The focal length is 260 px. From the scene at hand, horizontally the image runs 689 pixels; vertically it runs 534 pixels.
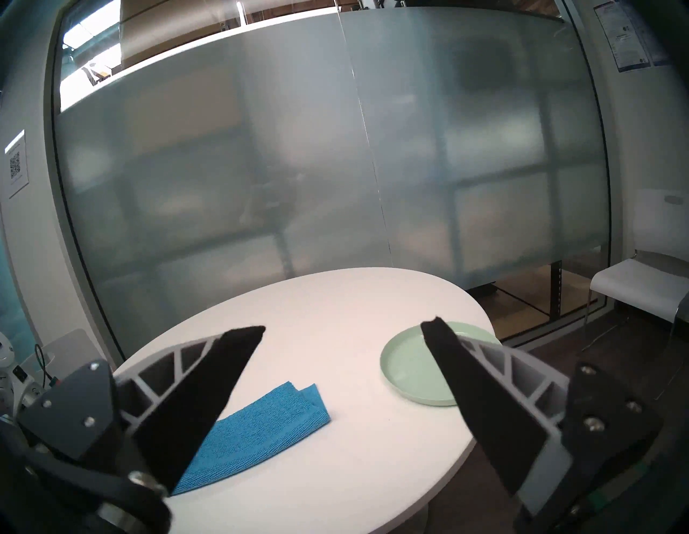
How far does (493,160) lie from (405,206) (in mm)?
457

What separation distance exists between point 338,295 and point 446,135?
32.19 inches

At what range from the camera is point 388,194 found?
1.081 m

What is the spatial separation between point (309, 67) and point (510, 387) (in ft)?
3.890

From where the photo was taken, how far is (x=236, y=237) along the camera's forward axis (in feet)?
3.500

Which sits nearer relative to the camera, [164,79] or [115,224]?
[164,79]

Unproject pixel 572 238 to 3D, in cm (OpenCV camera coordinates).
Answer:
(124.1, -11.7, 123.2)

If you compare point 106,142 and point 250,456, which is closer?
point 250,456

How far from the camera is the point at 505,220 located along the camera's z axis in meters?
1.161

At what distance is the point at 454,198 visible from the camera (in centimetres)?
111.2

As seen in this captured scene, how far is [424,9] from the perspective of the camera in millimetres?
912

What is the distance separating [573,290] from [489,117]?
53.95 inches

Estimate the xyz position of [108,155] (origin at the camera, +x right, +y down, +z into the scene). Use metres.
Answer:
(-0.972, -0.441, 0.922)

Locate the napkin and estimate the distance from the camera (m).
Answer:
(257, 429), 0.340 m

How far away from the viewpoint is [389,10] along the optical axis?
905 millimetres

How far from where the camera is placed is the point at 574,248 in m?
1.247

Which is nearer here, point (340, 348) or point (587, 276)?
point (340, 348)

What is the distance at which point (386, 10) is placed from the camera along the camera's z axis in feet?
2.967
